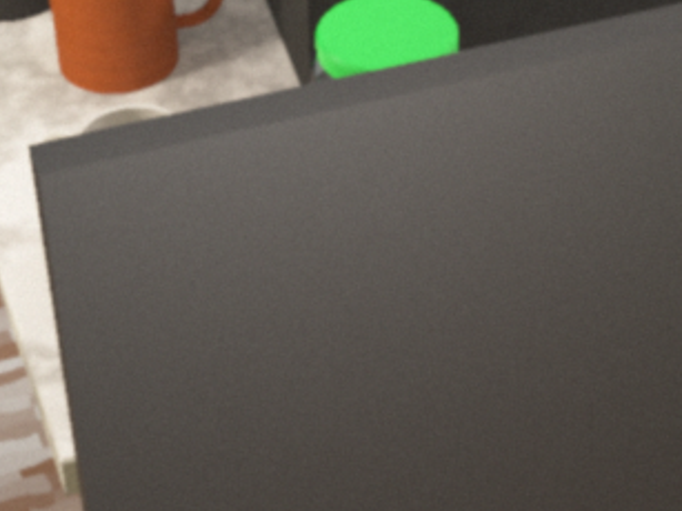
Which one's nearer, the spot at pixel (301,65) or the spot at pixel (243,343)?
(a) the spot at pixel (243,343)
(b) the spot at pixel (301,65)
a

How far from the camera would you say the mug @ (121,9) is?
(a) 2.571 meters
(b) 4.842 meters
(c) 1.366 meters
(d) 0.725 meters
c

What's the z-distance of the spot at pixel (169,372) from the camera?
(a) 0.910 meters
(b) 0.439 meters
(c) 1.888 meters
a

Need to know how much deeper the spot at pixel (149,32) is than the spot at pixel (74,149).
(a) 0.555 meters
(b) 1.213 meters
a

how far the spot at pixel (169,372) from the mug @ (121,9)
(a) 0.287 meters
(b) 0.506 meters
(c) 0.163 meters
b

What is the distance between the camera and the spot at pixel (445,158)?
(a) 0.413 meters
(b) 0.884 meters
b

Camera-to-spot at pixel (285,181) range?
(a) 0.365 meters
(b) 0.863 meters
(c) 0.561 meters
b

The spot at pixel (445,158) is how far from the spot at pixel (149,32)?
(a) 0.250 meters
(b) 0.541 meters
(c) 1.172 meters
b

